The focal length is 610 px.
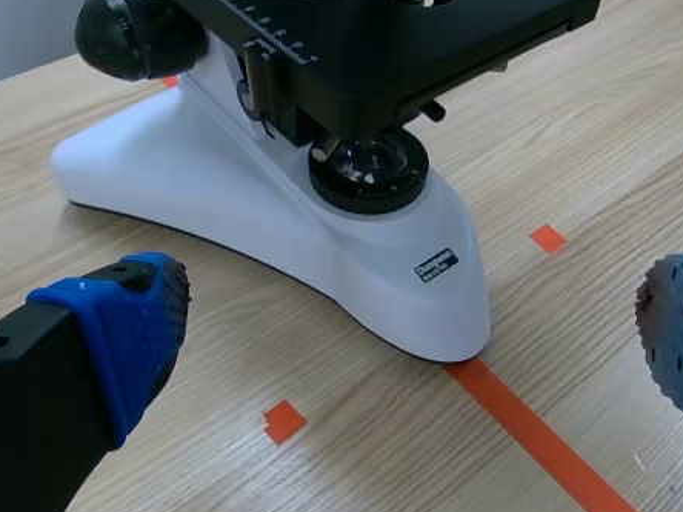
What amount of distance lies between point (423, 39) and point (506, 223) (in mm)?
217

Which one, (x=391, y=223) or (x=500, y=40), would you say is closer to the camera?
(x=500, y=40)

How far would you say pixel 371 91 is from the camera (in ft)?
0.660

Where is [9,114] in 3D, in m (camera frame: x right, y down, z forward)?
(-0.257, -0.110, 0.483)

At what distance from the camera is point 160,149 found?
0.373 m

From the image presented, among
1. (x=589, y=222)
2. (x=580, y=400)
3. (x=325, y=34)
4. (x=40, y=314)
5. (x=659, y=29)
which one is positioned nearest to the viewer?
(x=40, y=314)

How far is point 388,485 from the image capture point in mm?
295

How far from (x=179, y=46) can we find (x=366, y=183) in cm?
11.3

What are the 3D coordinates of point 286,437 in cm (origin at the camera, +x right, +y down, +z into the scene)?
(-2.8, 9.5, 31.1)

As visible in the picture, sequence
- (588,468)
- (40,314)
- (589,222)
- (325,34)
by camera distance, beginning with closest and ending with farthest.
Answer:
(40,314)
(325,34)
(588,468)
(589,222)

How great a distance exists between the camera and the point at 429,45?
0.705 ft

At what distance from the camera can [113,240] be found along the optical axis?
1.307 ft

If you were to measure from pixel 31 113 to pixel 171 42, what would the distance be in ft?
0.802

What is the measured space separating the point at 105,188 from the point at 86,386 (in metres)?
0.317

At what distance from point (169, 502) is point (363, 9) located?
0.238 meters

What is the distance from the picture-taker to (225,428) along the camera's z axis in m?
0.315

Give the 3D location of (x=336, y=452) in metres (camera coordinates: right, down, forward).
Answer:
(-0.003, 0.101, 0.306)

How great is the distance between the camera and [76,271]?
1.254ft

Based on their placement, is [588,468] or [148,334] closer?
[148,334]

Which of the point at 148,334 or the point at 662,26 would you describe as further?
the point at 662,26

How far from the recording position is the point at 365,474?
29.8cm

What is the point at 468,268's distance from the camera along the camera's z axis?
31.8 cm

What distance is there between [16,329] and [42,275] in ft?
1.071
